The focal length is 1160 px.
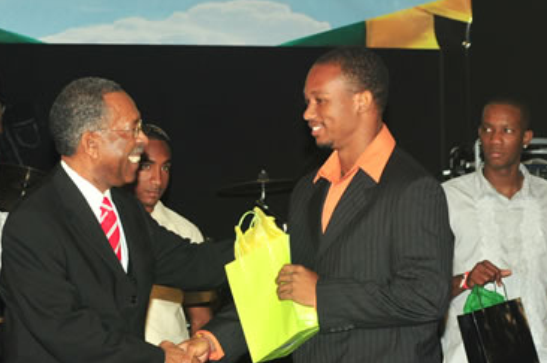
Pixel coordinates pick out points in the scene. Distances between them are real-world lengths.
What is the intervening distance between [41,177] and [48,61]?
1.56 metres

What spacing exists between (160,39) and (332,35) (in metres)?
1.10

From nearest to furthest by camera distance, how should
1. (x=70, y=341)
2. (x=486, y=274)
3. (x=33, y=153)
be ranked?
(x=70, y=341)
(x=486, y=274)
(x=33, y=153)

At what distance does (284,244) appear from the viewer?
333cm

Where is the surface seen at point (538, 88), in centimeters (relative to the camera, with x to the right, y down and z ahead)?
(171, -60, 774)

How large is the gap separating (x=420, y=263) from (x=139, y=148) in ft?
2.83

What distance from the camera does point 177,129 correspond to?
24.3 ft

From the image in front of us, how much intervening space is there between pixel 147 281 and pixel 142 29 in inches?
164

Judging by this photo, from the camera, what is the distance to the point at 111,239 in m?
3.31

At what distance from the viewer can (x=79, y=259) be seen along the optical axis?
125 inches

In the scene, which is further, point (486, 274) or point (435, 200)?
point (486, 274)

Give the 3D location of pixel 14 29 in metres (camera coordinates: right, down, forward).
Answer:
(-1.63, -0.96, 7.17)

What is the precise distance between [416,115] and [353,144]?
4.34 metres

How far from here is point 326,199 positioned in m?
3.42

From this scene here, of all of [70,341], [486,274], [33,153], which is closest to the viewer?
[70,341]

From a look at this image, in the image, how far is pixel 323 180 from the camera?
3472 mm

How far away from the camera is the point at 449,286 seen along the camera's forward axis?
326 centimetres

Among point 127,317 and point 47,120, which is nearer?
point 127,317

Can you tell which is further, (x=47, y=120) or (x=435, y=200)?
(x=47, y=120)

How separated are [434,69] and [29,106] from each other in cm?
261

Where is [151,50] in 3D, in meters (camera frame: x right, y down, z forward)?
(-0.78, -0.84, 7.35)

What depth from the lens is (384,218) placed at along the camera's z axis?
3.23 metres

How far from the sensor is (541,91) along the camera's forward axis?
7.75 m
